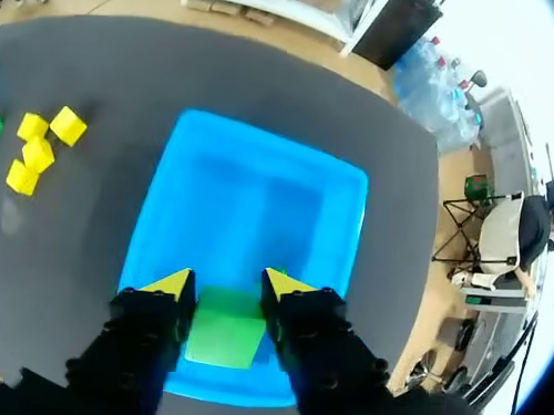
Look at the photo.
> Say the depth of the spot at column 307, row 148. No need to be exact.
186mm
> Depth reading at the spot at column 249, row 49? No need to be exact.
266mm
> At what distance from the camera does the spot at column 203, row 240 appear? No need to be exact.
220mm
